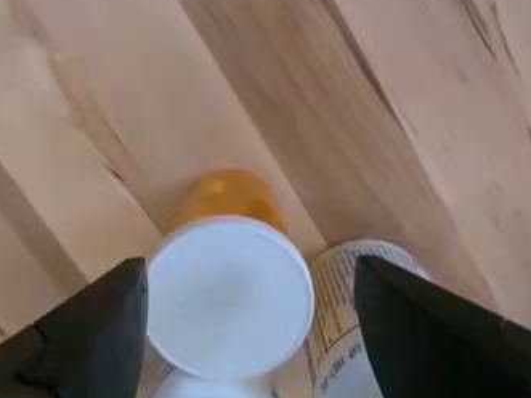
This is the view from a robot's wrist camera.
- How far does the white bottle located at <348, 390> sit from the gripper fingertips in mm? Answer in JSON.
- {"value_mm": 54}
- Need the left-right offset of the white cap located at <230, 292> wrt the fingertips. Answer in mm. Answer in JSON. Use signs: + is left.
- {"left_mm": 6}
- How far ahead along the tool axis is the white cap located at <230, 292> from the TCP in mm? Answer in JSON.
- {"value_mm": 13}
